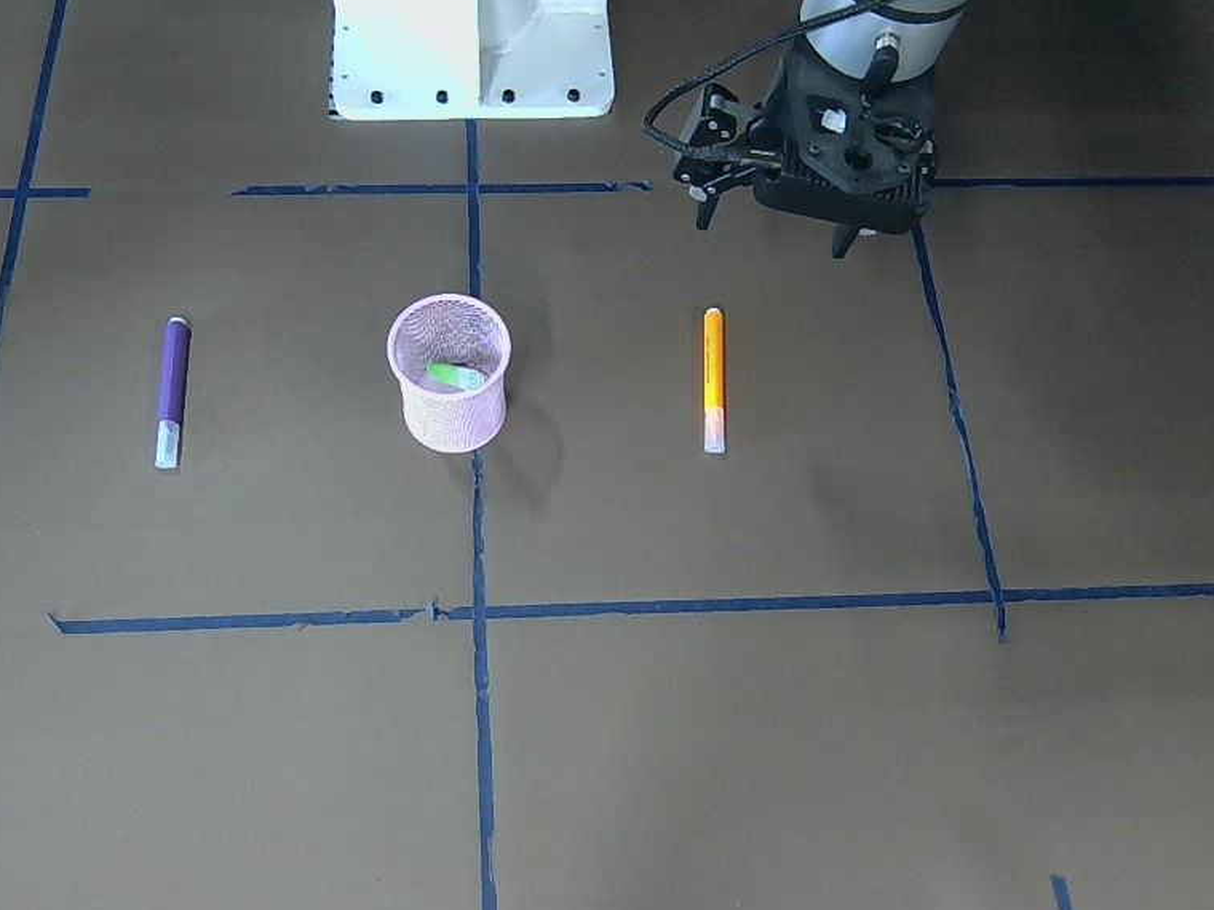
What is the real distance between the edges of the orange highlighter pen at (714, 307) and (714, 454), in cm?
13.3
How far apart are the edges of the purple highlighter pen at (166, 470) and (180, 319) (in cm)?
13.3
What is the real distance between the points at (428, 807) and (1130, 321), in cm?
72.5
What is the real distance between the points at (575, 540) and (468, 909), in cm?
28.0
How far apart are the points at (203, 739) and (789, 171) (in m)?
0.55
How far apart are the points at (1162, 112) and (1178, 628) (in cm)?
52.9
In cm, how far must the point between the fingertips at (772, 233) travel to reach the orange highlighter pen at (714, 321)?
22.0
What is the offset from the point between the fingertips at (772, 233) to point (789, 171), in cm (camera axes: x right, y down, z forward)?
-2.6, 0.9, -17.7
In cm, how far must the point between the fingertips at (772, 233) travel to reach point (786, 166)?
18.0
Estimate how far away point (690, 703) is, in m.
0.81
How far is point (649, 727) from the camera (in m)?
0.81
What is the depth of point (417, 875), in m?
0.76
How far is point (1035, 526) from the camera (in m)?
0.88
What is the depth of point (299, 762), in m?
0.78
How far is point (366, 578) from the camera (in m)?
0.84
